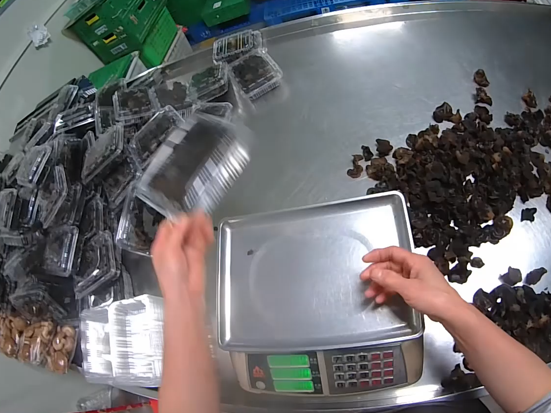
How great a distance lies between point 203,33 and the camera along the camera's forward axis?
8.620 ft

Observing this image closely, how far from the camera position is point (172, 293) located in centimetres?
35.2

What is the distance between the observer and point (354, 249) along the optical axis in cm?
48.1

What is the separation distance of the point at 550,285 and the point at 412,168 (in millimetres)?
418

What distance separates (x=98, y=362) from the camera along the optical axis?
52.6cm

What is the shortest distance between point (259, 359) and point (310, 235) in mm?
244

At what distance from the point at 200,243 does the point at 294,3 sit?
2.703 m

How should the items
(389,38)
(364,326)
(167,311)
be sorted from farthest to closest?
(389,38)
(364,326)
(167,311)

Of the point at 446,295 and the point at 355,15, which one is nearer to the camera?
the point at 446,295

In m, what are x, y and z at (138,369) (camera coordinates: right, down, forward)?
(-0.276, 0.330, 0.496)

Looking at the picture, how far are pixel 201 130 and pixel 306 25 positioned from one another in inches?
28.40

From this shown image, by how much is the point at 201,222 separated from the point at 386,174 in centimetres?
41.0

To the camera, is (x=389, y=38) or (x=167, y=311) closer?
(x=167, y=311)

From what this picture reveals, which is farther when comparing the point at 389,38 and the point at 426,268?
the point at 389,38

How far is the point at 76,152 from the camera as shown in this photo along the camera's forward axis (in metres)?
0.804

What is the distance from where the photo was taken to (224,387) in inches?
25.31

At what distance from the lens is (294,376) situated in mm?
479

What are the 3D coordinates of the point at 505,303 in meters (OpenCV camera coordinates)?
(0.438, 0.193, 0.432)

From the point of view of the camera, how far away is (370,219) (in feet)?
1.624

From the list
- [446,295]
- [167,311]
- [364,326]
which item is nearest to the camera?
[446,295]

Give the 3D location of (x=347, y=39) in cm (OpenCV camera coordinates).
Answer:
(23.1, -54.4, 85.8)

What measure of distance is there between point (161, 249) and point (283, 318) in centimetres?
22.9

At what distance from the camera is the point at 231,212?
0.692 m
